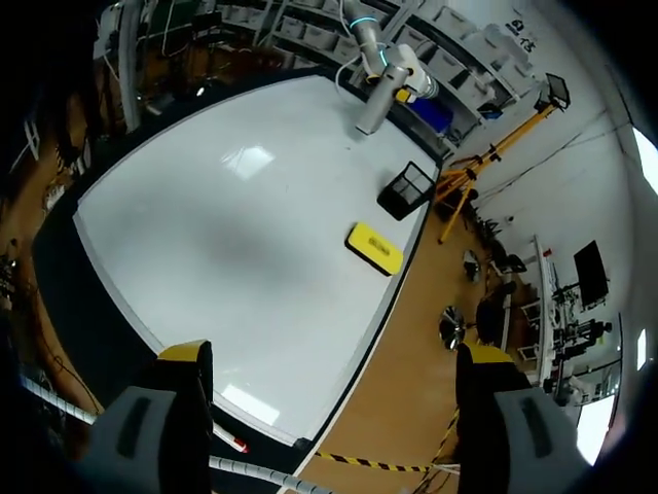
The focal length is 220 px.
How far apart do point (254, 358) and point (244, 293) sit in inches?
3.61

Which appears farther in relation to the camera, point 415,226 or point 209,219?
point 415,226

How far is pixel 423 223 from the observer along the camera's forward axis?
1.676 feet

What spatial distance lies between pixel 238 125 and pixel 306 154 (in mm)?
177

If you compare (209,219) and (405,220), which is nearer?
(209,219)

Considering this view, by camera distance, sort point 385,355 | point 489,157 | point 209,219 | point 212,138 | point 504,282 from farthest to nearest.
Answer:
1. point 504,282
2. point 489,157
3. point 385,355
4. point 212,138
5. point 209,219

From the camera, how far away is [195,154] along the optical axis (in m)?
0.32

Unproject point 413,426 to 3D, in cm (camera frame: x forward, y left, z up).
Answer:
(105.0, -54.2, -119.1)

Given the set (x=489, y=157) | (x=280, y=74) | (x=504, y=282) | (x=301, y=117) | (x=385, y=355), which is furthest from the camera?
(x=504, y=282)

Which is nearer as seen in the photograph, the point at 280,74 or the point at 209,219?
the point at 209,219

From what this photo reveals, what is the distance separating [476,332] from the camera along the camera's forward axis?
1640 mm

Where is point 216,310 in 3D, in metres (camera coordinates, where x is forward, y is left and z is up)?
(0.256, 0.160, -0.079)

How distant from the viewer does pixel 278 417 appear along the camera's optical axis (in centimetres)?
23.0

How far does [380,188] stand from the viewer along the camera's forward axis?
0.49 meters

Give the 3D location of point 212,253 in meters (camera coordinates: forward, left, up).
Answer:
(0.281, 0.178, -0.002)

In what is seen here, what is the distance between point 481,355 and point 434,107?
2081 mm

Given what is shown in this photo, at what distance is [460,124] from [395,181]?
7.018 feet

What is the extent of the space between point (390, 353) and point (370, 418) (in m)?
0.43

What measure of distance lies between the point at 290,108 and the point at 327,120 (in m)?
0.11

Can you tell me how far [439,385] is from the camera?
125.4 cm

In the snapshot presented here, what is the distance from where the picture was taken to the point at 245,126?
39.3cm

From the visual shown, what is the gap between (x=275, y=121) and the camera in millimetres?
433

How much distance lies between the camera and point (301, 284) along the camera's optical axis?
32.4 centimetres
